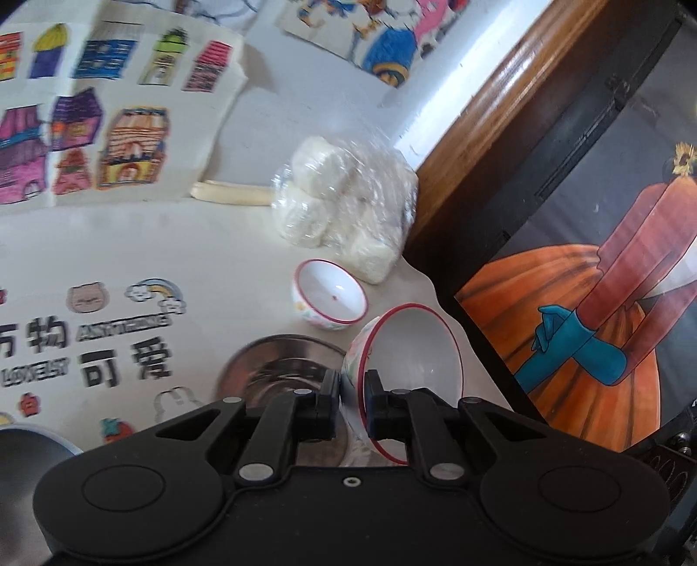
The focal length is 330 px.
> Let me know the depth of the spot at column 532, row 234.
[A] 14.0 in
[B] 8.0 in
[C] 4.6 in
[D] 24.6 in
D
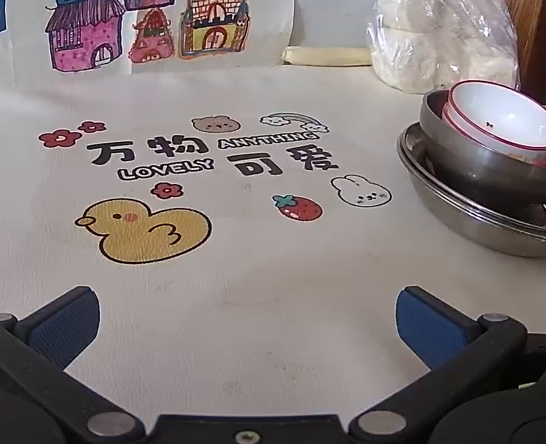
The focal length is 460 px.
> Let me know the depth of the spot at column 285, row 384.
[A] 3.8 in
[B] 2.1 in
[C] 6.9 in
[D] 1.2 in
C
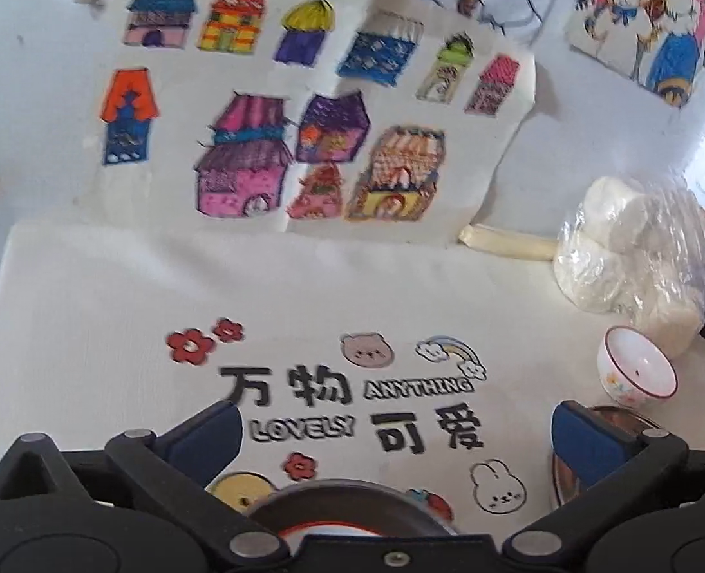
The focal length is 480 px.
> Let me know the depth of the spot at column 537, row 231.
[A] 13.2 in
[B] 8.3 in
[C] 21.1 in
C
